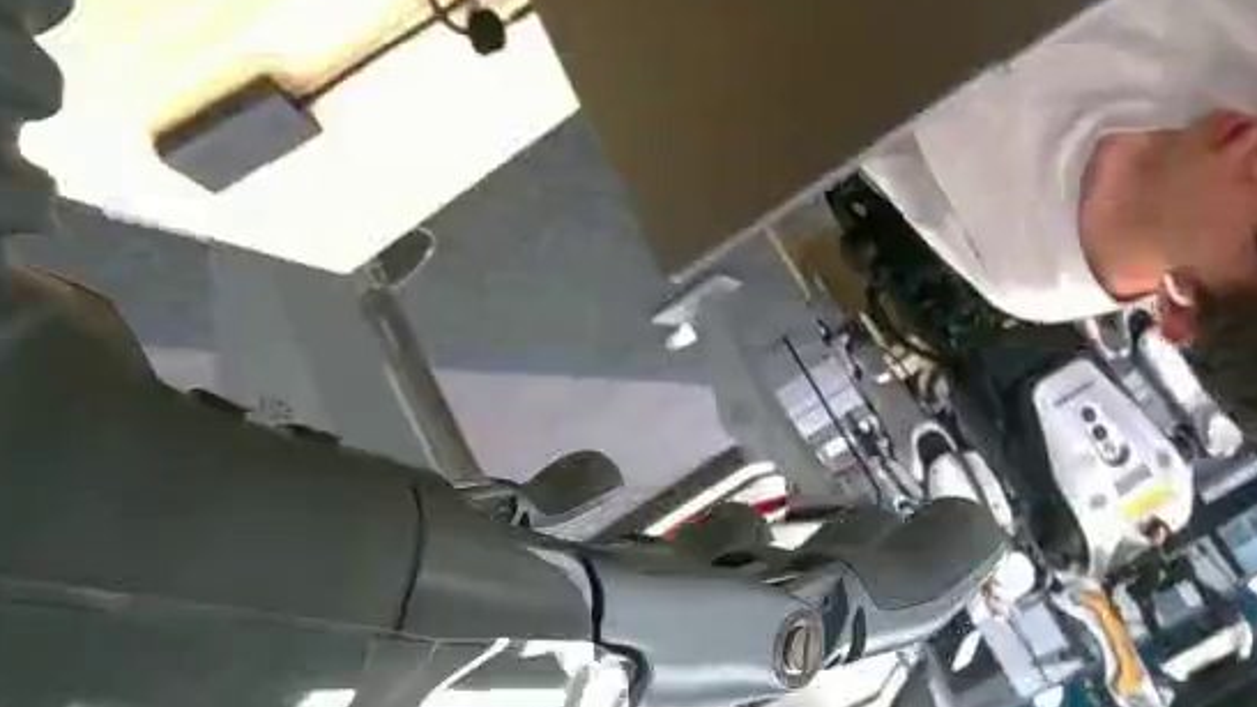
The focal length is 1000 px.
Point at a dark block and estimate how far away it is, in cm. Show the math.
Position in the image: (233, 132)
Endpoints: (176, 169), (303, 99)
Apparent span = √((303 - 176)² + (169 - 99)²) = 145 px
Physical span ≈ 7.4 cm
Depth = focal length · physical span / apparent span = 1000 · 7.4 / 145 = 51.0 cm
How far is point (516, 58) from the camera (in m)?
0.609
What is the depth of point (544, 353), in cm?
346.7
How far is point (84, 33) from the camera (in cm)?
42.8
